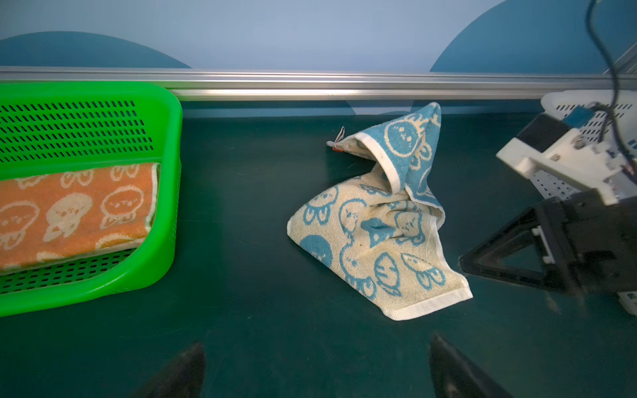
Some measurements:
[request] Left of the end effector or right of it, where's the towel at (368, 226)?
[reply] right
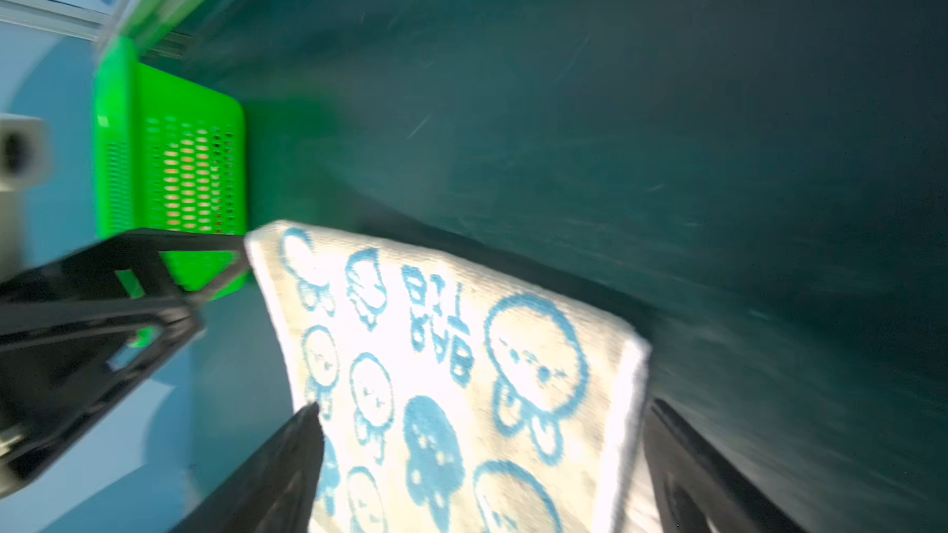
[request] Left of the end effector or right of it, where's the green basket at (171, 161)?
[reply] left
